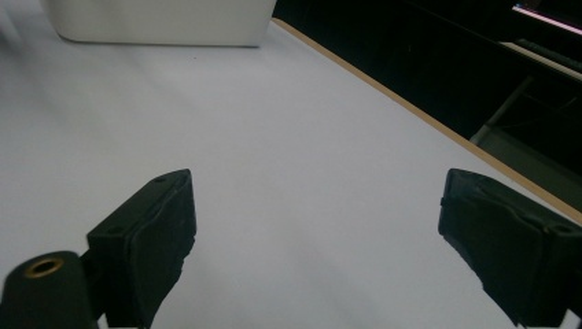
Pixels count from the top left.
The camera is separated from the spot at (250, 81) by 37.0 centimetres.
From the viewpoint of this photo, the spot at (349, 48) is 155.8 centimetres away.
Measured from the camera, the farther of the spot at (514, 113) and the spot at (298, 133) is the spot at (514, 113).
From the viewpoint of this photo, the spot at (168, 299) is 15.2 centimetres away.
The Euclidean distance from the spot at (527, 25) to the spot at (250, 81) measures 155.2 centimetres.
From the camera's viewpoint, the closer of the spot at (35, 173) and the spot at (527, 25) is the spot at (35, 173).
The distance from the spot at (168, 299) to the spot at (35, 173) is 12.0 centimetres.
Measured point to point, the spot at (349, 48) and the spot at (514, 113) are 87.6 centimetres apart.
